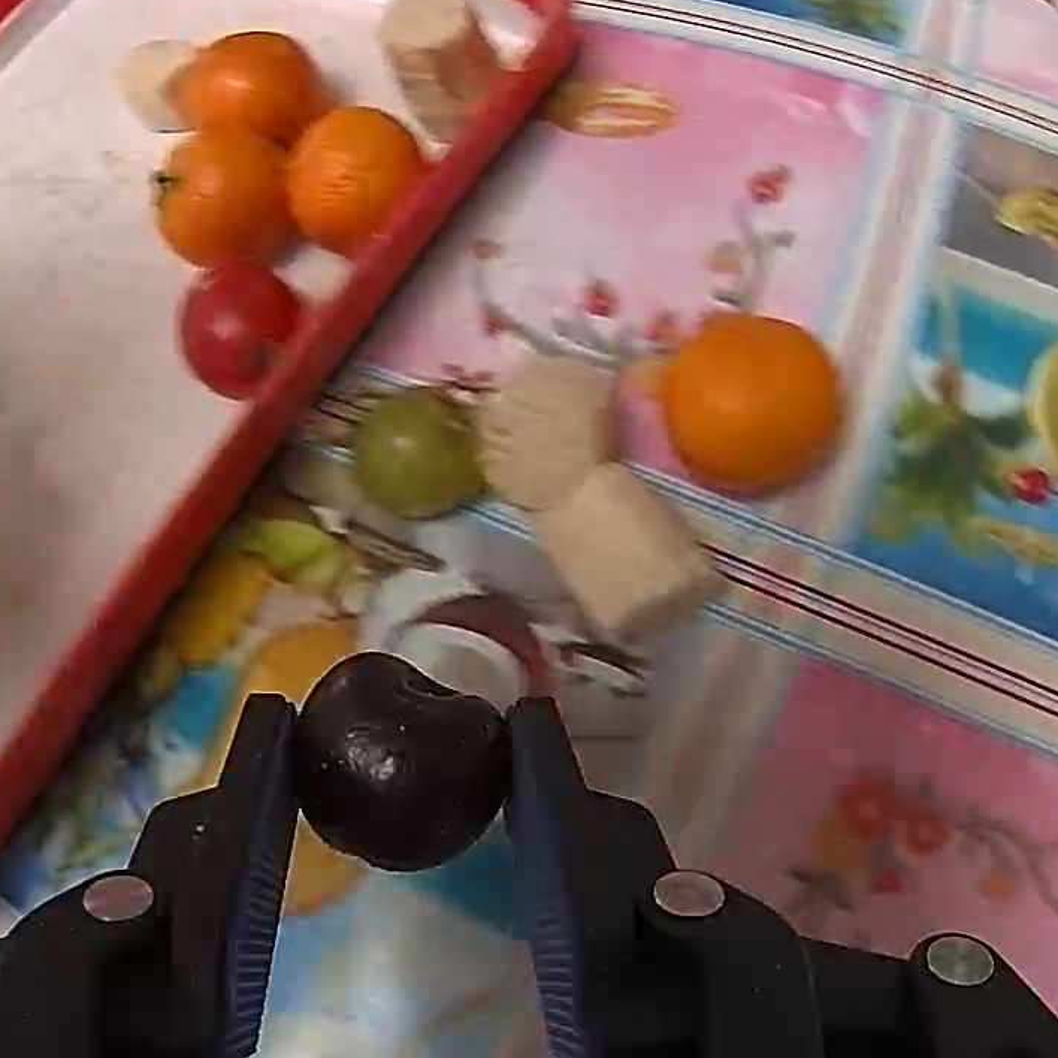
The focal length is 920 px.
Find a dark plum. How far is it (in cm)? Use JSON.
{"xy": [401, 762], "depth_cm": 10.5}
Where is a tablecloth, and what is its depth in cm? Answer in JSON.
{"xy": [1040, 774], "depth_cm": 13.6}
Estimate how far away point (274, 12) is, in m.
0.267
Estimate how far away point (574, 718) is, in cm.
16.8
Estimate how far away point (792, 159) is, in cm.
20.4
